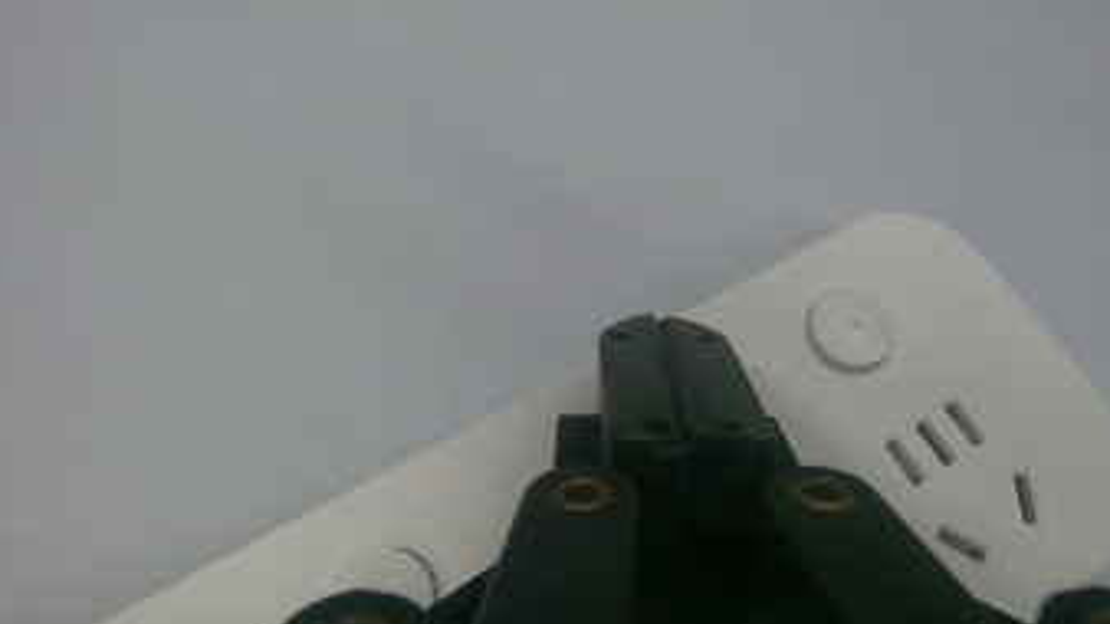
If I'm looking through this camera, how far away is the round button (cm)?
11.9 cm

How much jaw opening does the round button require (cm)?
1.4 cm

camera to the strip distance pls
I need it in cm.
11.9 cm

